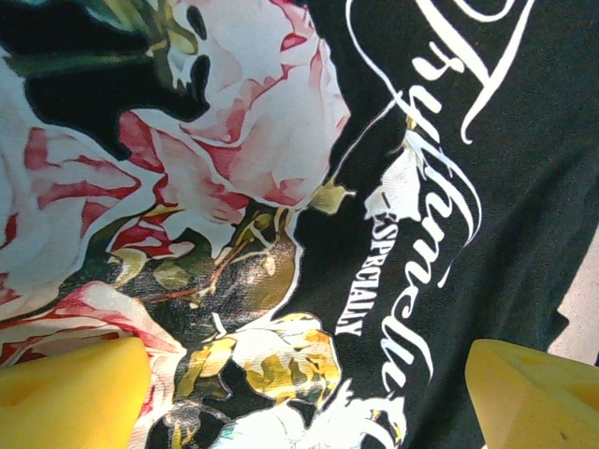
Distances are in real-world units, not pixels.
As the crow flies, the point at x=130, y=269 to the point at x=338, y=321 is 7.2 cm.
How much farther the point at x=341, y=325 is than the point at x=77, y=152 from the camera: 5.5 cm.
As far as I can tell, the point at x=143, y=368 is 9.3 cm from the camera.
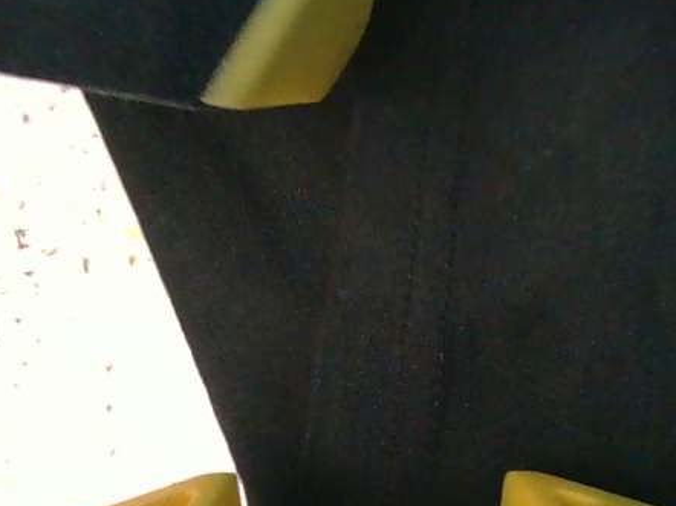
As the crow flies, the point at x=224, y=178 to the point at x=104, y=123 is 3.1 cm.
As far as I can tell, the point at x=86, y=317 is 12.5 cm from the camera.
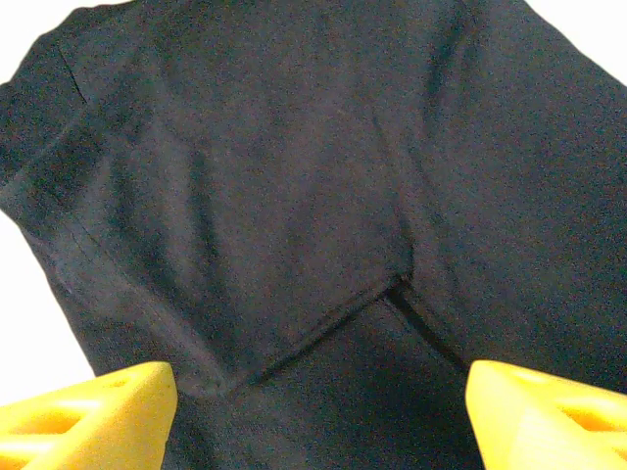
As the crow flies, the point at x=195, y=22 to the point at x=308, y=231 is 15.3 cm.
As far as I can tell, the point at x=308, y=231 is 17.0 cm from the camera.
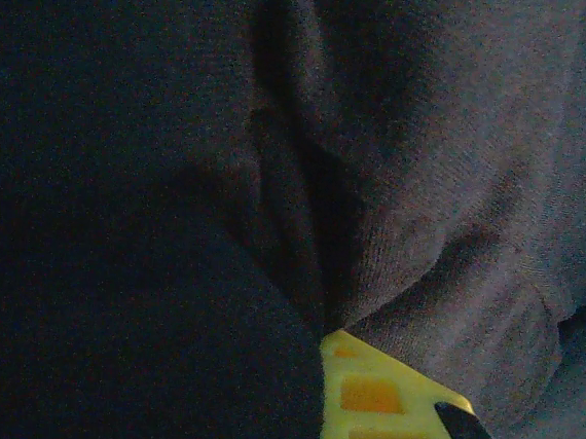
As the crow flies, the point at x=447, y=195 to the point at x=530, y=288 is 7.1 cm.
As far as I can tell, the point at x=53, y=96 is 5.8 cm from the camera.
